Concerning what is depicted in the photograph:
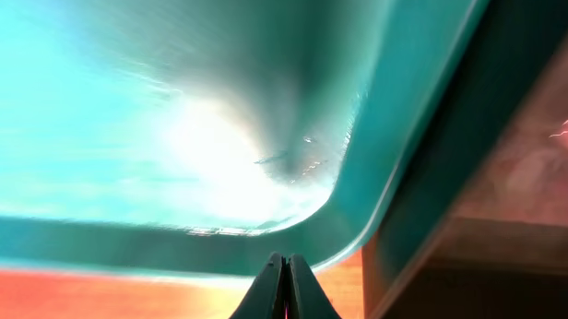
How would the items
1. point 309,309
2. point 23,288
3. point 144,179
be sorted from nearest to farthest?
point 309,309
point 144,179
point 23,288

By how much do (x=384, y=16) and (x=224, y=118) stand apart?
0.185ft

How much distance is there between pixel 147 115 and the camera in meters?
0.098

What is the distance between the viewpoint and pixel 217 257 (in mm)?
130

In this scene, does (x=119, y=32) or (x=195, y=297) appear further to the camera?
(x=195, y=297)

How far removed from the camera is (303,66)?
89mm

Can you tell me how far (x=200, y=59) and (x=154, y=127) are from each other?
30 mm

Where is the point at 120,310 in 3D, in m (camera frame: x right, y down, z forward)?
(-0.096, 0.089, 0.174)

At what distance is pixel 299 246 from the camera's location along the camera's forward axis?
127mm

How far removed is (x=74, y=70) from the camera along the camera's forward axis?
0.088 metres

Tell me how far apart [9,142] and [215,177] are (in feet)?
0.231

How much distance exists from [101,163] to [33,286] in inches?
4.13

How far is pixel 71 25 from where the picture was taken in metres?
0.080

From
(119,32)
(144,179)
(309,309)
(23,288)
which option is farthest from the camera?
(23,288)

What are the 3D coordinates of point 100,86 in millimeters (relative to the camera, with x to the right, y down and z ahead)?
(-56, -22, 91)

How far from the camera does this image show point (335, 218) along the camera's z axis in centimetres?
12.4

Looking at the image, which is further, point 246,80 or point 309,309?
point 246,80

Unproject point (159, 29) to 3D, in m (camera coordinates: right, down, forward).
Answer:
(-0.034, -0.035, 0.081)

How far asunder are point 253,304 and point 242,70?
63mm

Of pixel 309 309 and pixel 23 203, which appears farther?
pixel 23 203

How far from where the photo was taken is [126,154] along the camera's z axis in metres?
0.107

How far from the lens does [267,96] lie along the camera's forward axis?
95 millimetres
